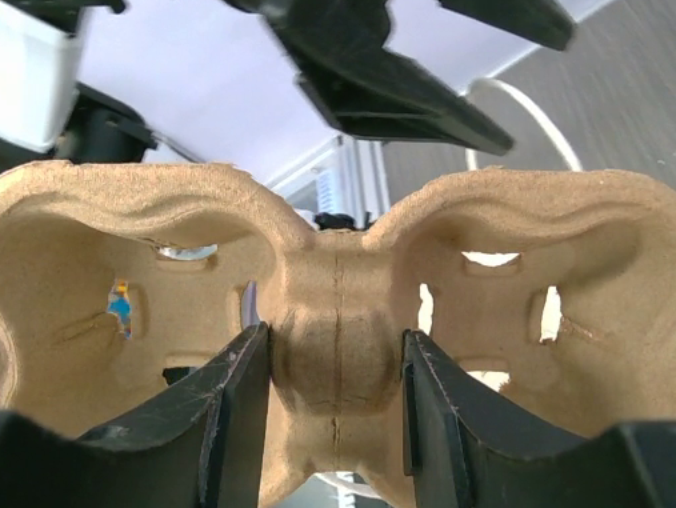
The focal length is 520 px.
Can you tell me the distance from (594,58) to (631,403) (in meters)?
0.58

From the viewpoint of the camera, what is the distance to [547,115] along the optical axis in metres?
0.63

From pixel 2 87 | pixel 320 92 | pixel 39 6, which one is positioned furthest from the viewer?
pixel 2 87

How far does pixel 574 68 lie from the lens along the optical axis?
0.63m

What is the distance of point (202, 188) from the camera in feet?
0.44

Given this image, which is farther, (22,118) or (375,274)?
(22,118)

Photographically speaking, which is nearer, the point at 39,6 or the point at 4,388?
the point at 4,388

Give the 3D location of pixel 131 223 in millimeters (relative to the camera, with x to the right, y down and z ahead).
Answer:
(-54, -8, 138)

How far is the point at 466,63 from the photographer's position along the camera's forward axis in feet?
2.57

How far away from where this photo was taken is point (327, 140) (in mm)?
888

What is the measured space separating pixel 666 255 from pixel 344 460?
107 millimetres

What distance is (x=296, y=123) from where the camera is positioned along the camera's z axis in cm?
85.3

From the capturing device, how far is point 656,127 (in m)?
0.53

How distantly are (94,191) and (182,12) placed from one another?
2.087 ft

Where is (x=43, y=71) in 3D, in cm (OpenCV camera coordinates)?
(-19.2, -11.9, 34.7)

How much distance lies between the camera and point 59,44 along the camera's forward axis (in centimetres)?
31.8

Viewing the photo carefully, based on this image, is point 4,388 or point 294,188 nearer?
point 4,388

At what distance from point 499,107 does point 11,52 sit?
552 mm

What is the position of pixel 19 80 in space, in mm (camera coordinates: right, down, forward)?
(-216, -117, 361)

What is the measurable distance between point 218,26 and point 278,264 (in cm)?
64.9

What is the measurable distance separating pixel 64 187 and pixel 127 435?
87mm

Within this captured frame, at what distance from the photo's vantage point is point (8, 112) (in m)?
0.40

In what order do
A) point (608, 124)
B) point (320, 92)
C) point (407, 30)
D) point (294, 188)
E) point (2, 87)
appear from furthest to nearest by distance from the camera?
point (294, 188) → point (407, 30) → point (608, 124) → point (2, 87) → point (320, 92)
